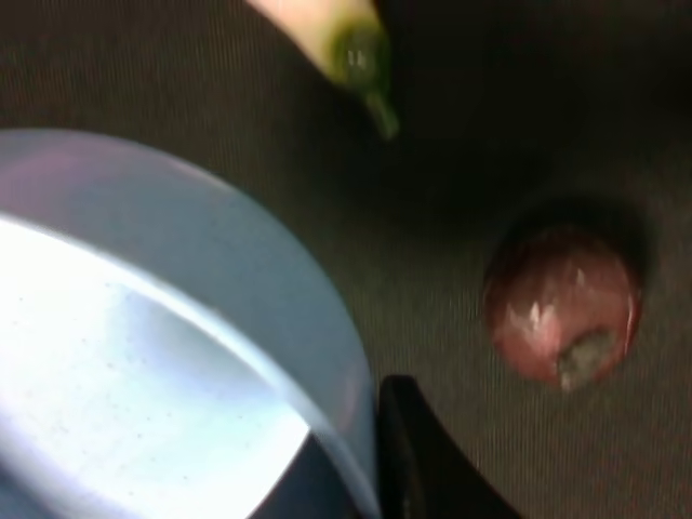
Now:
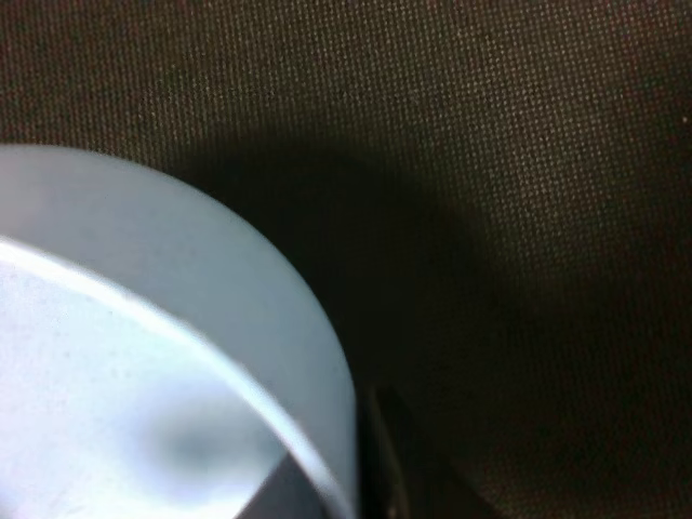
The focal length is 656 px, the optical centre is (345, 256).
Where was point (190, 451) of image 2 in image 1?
out of view
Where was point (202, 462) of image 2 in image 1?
out of view
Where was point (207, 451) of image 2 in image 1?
out of view
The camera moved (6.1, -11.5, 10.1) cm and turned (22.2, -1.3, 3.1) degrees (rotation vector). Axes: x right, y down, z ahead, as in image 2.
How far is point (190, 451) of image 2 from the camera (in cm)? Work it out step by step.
Same point in image 1: out of view, so can't triangulate
Depth by eye ≈ 14.3 cm
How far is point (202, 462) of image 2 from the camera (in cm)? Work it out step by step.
Same point in image 1: out of view, so can't triangulate
Depth by eye ≈ 14.3 cm
